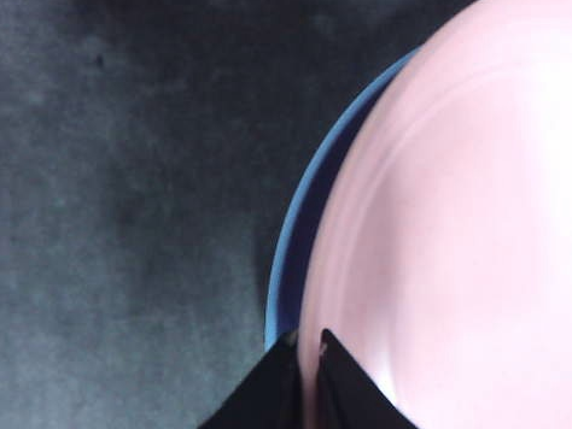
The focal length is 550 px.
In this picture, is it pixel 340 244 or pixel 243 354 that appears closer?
pixel 340 244

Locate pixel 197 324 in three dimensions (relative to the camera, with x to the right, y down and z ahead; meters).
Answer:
(-0.028, 0.035, 0.173)

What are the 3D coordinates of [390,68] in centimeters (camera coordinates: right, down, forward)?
(3.4, -4.8, 17.9)

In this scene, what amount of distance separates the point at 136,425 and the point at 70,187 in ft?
0.246

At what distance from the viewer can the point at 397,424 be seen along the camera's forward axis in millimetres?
83

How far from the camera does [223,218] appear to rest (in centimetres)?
17.6

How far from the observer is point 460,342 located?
14.9 cm

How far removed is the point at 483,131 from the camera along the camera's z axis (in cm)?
15.6

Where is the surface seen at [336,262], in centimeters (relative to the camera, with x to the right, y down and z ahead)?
(1.1, 1.0, 11.5)

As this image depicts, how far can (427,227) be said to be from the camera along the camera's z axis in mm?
144

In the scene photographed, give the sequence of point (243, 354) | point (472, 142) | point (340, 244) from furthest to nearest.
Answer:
point (243, 354) > point (472, 142) > point (340, 244)

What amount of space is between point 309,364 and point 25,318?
99 millimetres

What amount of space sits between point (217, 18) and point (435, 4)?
78 mm

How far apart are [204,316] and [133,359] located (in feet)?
0.080

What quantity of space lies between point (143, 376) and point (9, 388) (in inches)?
1.46

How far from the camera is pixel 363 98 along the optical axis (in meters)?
0.185

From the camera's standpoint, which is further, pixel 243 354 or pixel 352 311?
pixel 243 354

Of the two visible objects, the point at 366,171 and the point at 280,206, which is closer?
the point at 366,171

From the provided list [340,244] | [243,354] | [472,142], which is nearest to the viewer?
[340,244]

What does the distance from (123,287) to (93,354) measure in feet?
0.071

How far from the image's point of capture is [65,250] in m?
0.167

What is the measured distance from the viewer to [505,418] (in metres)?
0.161

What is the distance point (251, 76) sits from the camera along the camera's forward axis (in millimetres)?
181
